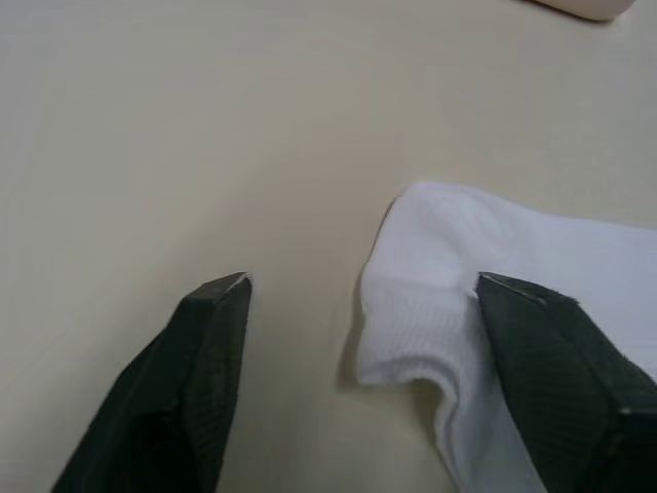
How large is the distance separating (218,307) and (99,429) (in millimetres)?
25

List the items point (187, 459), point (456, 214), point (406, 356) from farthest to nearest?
point (456, 214)
point (406, 356)
point (187, 459)

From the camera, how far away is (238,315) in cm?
8.2

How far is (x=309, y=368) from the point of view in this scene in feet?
0.351

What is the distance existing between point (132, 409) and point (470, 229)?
92 mm

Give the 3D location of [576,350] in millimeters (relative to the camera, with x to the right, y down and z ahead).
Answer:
(38, 16, 62)

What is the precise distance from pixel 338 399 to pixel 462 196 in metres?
0.067

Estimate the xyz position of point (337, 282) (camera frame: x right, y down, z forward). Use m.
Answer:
(0.002, 0.011, 0.125)

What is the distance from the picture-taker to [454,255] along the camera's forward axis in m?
0.106

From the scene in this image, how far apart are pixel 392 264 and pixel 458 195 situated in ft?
0.110

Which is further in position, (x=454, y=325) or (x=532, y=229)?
(x=532, y=229)

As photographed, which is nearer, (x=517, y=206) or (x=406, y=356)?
(x=406, y=356)

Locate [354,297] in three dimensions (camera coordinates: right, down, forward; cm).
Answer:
(0.8, 1.6, 12.3)

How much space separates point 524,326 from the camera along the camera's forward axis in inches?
2.91

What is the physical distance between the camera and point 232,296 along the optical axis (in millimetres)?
80

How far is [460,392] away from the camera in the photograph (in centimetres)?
8.0

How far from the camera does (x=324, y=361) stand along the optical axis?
0.109m

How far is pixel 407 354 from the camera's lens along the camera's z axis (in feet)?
0.267

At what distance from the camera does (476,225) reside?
0.375ft

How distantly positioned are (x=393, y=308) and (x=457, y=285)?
0.060 feet

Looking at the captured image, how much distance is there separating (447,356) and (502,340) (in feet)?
0.037

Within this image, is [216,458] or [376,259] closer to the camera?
[216,458]

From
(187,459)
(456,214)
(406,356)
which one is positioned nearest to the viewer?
(187,459)
